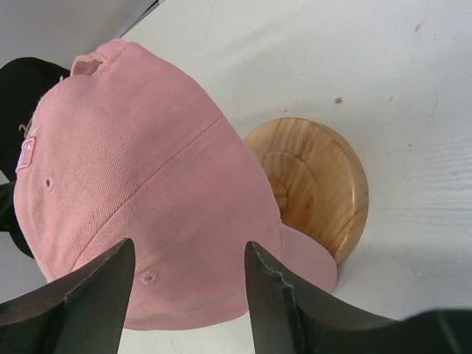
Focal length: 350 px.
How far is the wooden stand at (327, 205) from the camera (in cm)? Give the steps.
True size ≈ 13.0 cm
Edges: (287, 119), (350, 253)
Apparent size = √((350 - 287)² + (253 - 119)²) = 148 px
Distance = focal length · true size / apparent size = 350 · 13.0 / 148 = 30.7 cm
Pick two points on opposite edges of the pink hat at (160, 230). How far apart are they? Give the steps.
True size ≈ 16.9 cm
Edges: (53, 88), (228, 320)
Apparent size = √((228 - 53)² + (320 - 88)²) = 291 px
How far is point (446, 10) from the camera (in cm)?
23.8
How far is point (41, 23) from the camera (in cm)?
61.0
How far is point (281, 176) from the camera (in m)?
0.314
